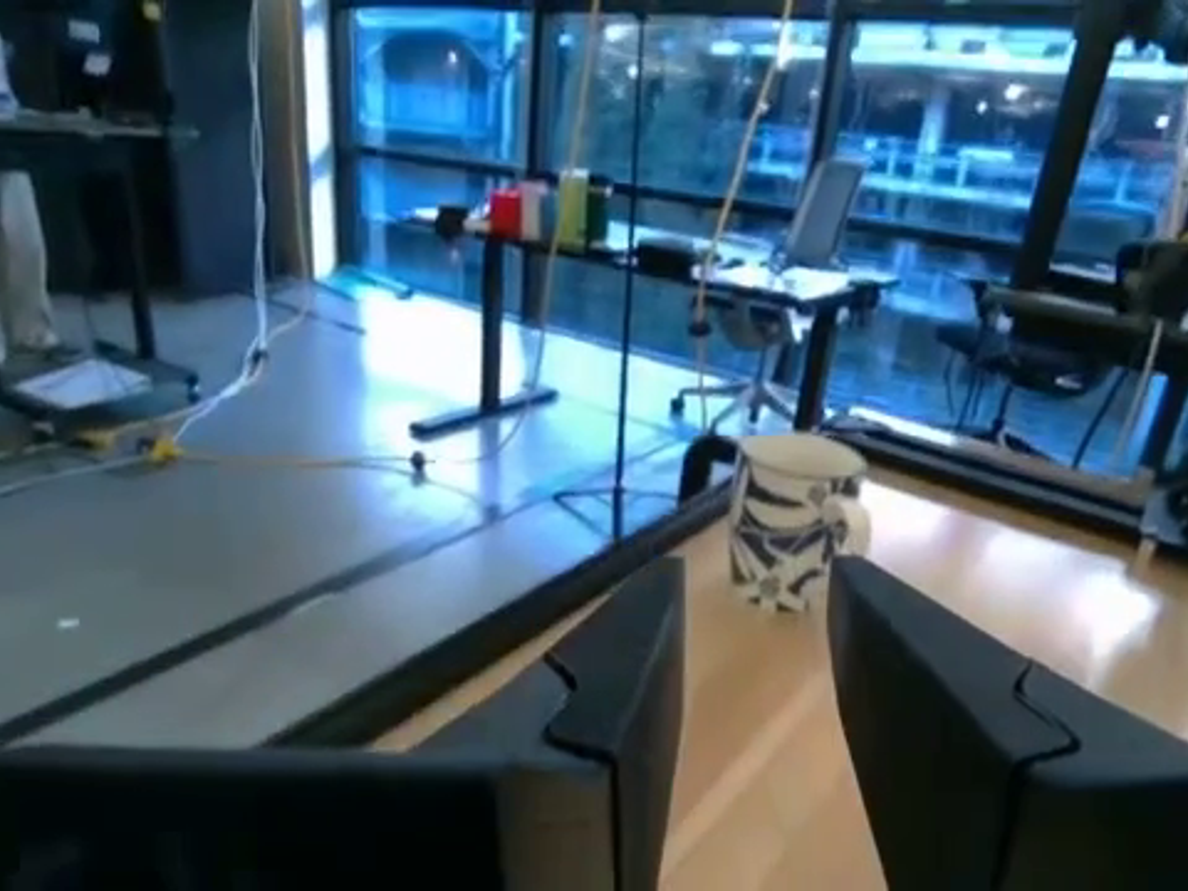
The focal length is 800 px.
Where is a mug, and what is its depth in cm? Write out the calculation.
Location: (798, 518)
Endpoints: (800, 434), (800, 610)
Span in pixels = 610 - 434 = 176 px
True span ≈ 12.2 cm
Depth = focal length * true span / span in pixels = 800 * 12.2 / 176 = 55.5 cm
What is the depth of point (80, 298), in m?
3.479
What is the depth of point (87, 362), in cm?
288.0
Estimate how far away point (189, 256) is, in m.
3.818
